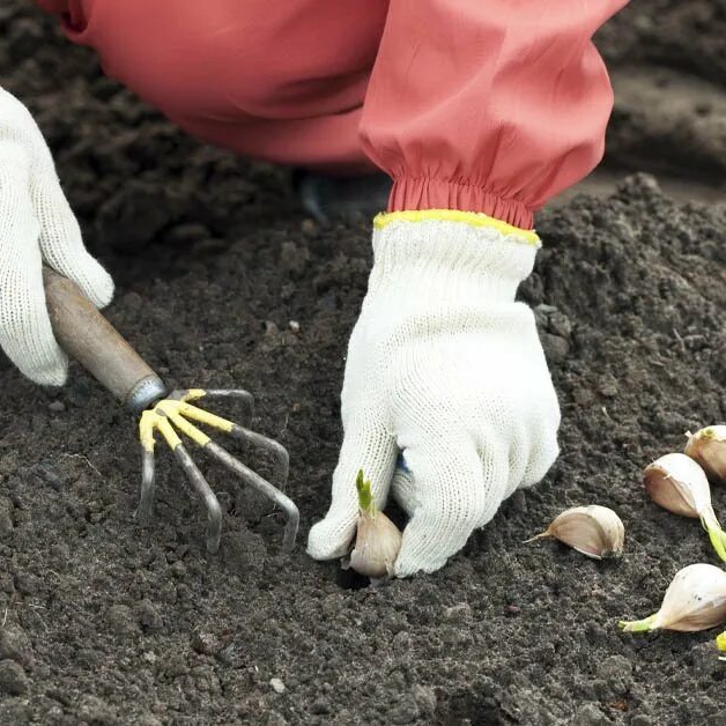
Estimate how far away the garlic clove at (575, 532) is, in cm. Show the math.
Edges: (535, 535), (621, 555)
Physical size: about 4.0 cm
Apparent size = sqrt((621 - 535)^2 + (555 - 535)^2) = 88 px
Focal length: about 4220 px
Distance from the camera = focal length * physical size / apparent size = 4220 * 4.0 / 88 = 191.8 cm
